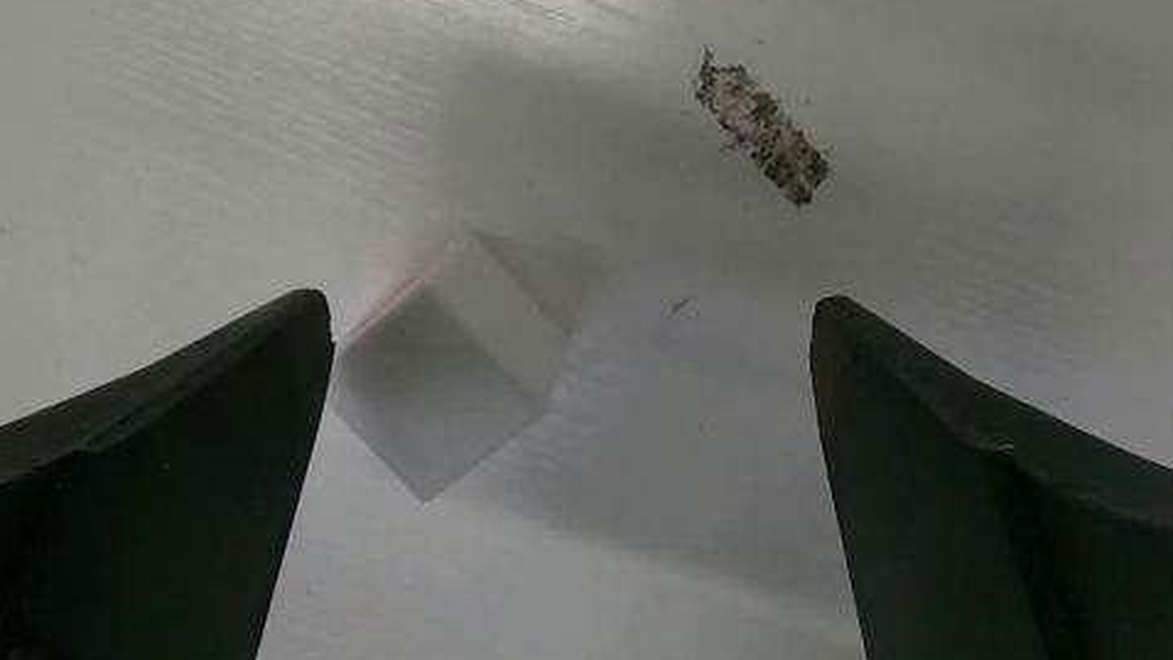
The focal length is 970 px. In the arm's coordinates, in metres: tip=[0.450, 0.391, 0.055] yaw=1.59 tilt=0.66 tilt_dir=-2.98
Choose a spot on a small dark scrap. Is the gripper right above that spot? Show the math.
Small dark scrap: at (747, 114)
Going straight down, the gripper lands at: (591, 259)
Gap right in the picture ~ 0.029 m
Gap up in the picture ~ 0.027 m
Picture right, in the arm's axes = (cos(yaw), sin(yaw)) = (cos(1.59), sin(1.59)) = (-0.019, 1.000)
Picture up, in the arm's axes = (-sin(yaw), cos(yaw)) = (-1.000, -0.019)
Move = gap right * picture right + gap up * picture up = 0.029 * (-0.019, 1.000) + 0.027 * (-1.000, -0.019) = (-0.028, 0.028) m
Goal = tip + move = (0.450, 0.391) + (-0.028, 0.028) = (0.422, 0.419) m
Length of the move = sqrt((-0.028)**2 + 0.028**2) = 0.040 m
Lined up (within 0.02 m)? 0.040 >= 0.02, so no
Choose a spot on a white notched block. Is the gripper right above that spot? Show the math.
White notched block: at (452, 366)
Going straight down, the gripper lands at: (591, 259)
Gap right in the picture ~ -0.019 m
Gap up in the picture ~ -0.012 m
Picture right, in the arm's axes = (cos(yaw), sin(yaw)) = (cos(1.59), sin(1.59)) = (-0.019, 1.000)
Picture up, in the arm's axes = (-sin(yaw), cos(yaw)) = (-1.000, -0.019)
Move = gap right * picture right + gap up * picture up = -0.019 * (-0.019, 1.000) + (-0.012) * (-1.000, -0.019) = (0.012, -0.019) m
Goal = tip + move = (0.450, 0.391) + (0.012, -0.019) = (0.462, 0.372) m
Length of the move = sqrt(0.012**2 + (-0.019)**2) = 0.022 m
Lined up (within 0.02 m)? 0.022 >= 0.02, so no
